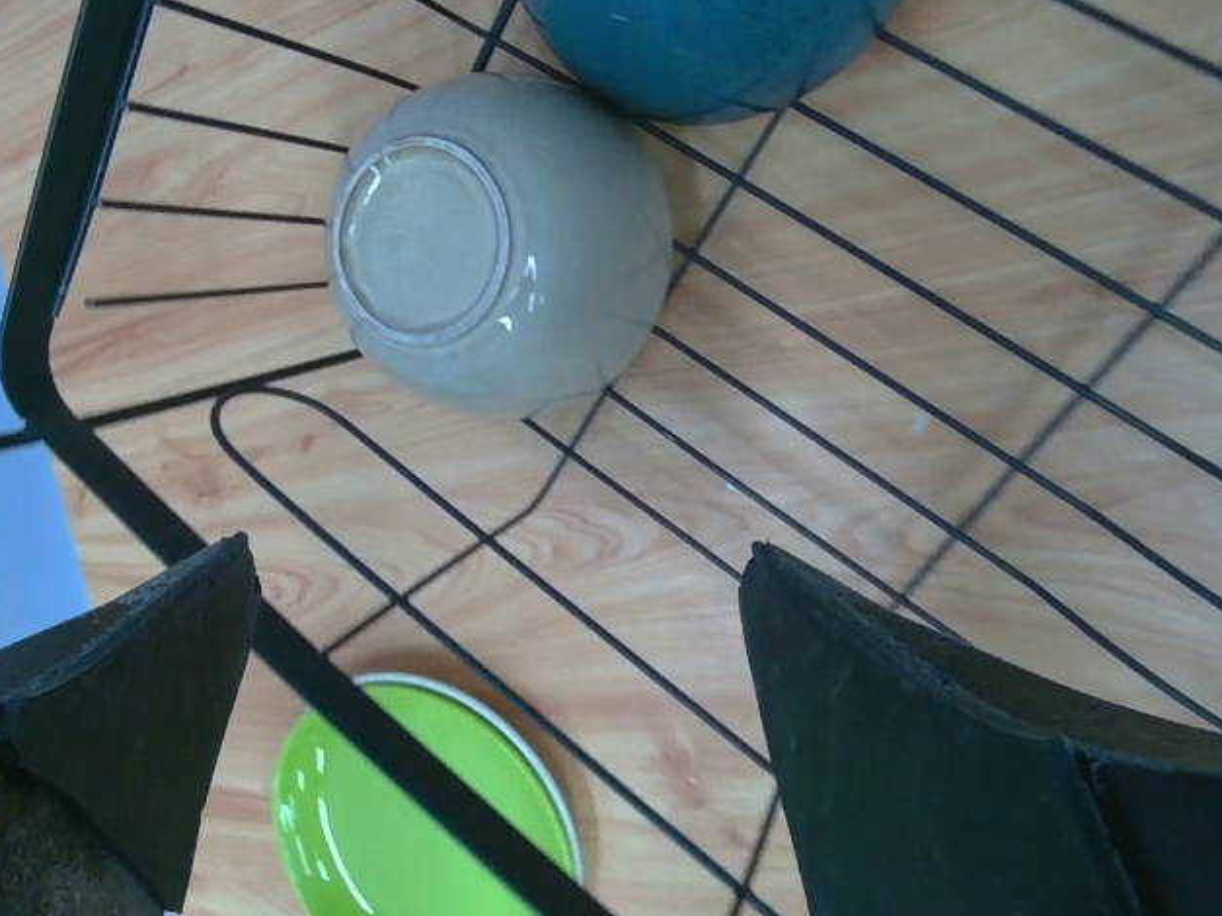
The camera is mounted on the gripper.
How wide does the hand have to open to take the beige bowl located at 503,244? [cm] 10.6
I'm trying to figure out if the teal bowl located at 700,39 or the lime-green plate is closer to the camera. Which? teal bowl
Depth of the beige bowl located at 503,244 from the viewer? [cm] 22.9
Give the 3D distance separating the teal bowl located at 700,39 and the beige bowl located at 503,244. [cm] 7.1
